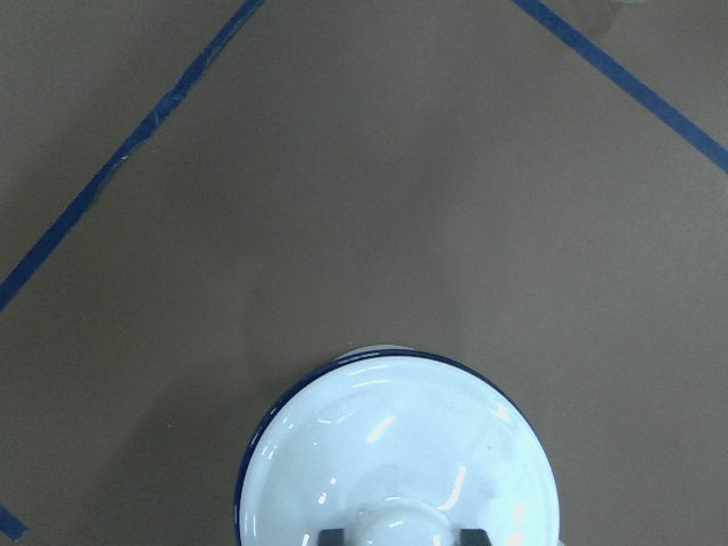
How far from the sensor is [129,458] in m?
0.277

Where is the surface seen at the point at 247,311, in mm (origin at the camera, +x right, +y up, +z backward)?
(-62, -19, -281)

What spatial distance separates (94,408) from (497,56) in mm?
286

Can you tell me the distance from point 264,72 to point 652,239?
0.228 metres

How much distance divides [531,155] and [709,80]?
10.7 centimetres

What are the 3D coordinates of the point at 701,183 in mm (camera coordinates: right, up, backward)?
(182, 50, -286)

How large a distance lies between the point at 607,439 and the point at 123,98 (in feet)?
1.042

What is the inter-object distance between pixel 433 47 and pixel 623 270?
0.519 ft

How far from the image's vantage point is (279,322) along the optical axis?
0.923ft

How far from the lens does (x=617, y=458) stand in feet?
0.916

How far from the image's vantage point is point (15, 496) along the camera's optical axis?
27.6 centimetres

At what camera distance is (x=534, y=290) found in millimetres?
283

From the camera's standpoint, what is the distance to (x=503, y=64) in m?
0.288

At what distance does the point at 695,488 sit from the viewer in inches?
10.96

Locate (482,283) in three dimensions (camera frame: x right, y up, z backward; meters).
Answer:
(0.063, -0.004, -0.283)

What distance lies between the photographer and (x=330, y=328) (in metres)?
0.282

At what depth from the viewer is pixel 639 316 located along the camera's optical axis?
0.926ft

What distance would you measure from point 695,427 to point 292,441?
22.5 centimetres
